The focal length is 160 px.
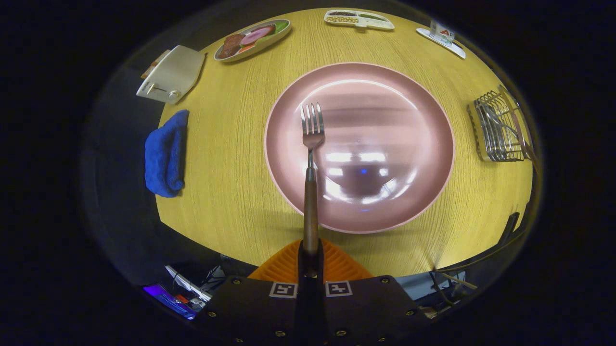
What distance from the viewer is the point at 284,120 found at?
164 millimetres

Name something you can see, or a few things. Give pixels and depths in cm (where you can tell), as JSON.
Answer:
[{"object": "food platter", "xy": [252, 39]}, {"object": "pink plate", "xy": [423, 120], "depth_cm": 12.7}, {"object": "cream toaster", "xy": [171, 75]}, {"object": "blue cloth", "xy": [166, 154]}, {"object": "tabletop", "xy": [231, 183], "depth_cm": 19.4}, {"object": "wire cutlery holder", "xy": [501, 128]}]

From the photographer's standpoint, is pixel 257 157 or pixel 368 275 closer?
pixel 368 275

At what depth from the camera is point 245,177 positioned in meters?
0.19

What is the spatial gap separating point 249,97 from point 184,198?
255 mm

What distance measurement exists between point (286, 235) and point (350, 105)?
0.19 metres

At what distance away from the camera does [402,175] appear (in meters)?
0.14

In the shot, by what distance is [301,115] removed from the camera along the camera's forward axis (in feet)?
0.53

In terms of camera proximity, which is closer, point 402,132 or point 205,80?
point 402,132

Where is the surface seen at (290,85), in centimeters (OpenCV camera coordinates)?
(-2.5, -12.1, 15.0)

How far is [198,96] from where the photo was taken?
23.1cm

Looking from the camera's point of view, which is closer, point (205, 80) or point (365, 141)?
point (365, 141)

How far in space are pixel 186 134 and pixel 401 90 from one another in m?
0.38

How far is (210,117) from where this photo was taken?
0.21 metres

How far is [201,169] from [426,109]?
1.096 feet

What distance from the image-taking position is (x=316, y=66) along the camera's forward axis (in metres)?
0.17

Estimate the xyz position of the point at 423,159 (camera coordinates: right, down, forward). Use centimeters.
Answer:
(11.5, -1.9, 13.0)

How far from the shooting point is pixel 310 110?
16.1cm
